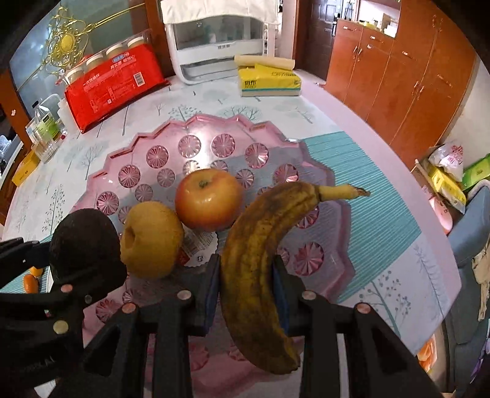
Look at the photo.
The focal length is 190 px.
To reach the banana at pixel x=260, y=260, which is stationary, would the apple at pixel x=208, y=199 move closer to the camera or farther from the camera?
Closer.
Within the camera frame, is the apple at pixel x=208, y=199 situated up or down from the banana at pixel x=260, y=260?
Up.
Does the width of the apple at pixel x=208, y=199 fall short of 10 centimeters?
Yes.
